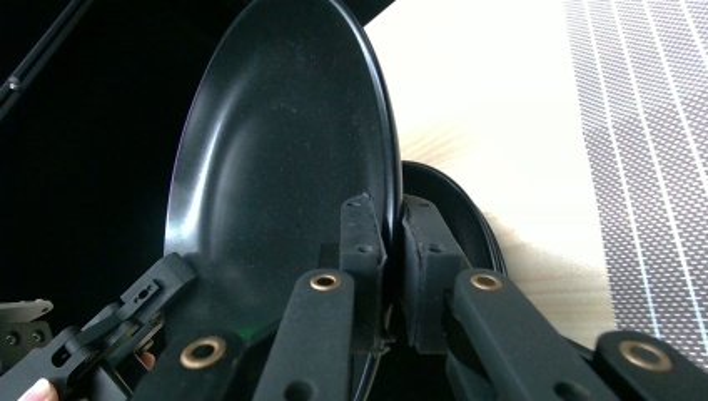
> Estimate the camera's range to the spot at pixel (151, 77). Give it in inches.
48.9 inches
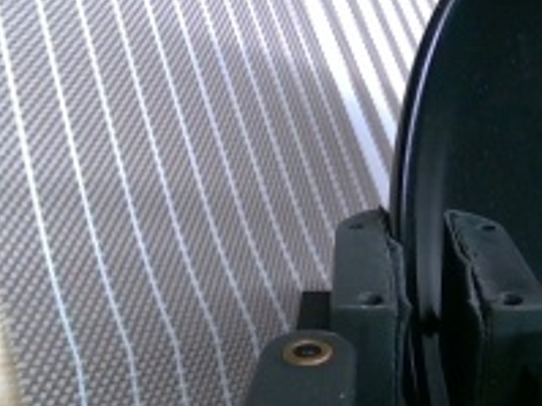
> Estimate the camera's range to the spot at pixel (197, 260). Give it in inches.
7.2 inches
